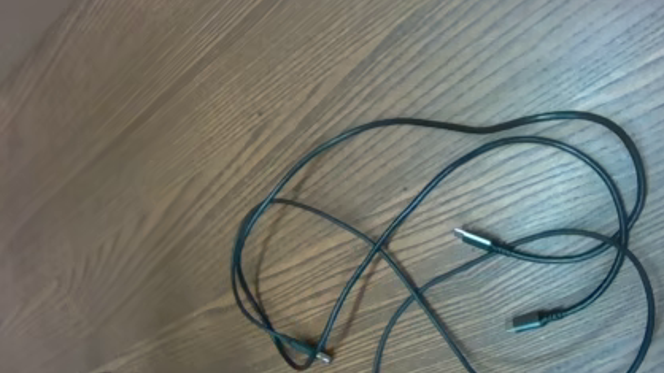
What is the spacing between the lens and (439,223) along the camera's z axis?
0.39 m

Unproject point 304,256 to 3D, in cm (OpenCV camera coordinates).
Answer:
(-2.3, 6.2, 46.2)

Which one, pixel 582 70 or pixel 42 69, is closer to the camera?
pixel 582 70

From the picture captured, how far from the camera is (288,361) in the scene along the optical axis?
0.48 meters

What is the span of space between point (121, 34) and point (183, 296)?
286 mm

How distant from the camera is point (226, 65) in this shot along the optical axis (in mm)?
505

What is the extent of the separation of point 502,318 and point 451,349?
1.96 inches

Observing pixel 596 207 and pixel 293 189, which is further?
pixel 293 189

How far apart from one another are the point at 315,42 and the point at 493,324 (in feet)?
0.90

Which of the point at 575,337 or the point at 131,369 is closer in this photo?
the point at 575,337

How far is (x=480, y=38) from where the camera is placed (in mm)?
372

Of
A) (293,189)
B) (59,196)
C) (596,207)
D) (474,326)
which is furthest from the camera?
(59,196)

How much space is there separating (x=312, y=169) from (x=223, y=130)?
0.11 metres

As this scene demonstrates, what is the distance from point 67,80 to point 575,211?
0.57 m

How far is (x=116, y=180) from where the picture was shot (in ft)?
1.96

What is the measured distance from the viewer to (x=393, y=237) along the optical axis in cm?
41.4

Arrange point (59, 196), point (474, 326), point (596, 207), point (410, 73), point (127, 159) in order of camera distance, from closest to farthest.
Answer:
point (596, 207) → point (474, 326) → point (410, 73) → point (127, 159) → point (59, 196)

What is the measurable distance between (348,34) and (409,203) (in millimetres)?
149

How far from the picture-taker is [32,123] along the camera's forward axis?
680 mm

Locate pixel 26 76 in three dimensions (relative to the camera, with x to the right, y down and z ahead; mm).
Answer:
(-369, -132, 682)

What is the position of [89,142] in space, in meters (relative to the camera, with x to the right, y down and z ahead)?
(-0.271, -0.049, 0.620)

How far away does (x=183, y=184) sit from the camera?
541 millimetres

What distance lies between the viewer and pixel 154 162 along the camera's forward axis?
1.847 feet
